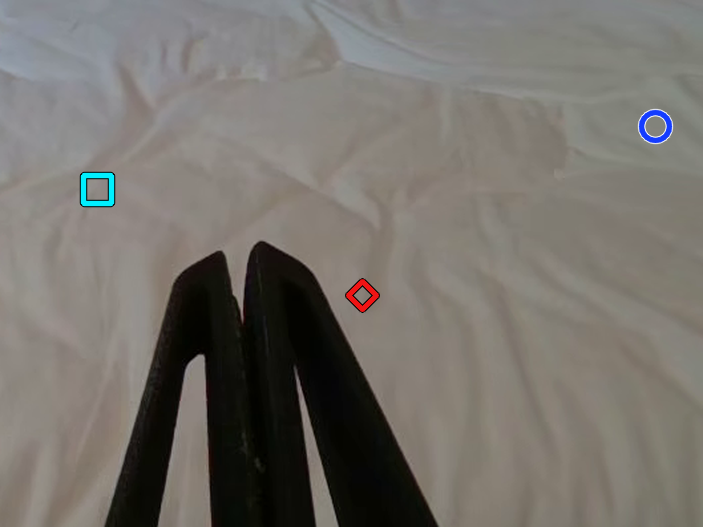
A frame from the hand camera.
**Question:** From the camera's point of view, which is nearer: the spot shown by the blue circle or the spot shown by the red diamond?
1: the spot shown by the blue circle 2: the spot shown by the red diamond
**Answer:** 2: the spot shown by the red diamond

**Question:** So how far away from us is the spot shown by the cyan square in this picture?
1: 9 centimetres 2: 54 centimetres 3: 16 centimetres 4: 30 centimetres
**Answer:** 2: 54 centimetres

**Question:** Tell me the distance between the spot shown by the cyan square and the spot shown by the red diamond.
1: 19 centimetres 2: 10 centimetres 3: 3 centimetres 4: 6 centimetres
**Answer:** 1: 19 centimetres

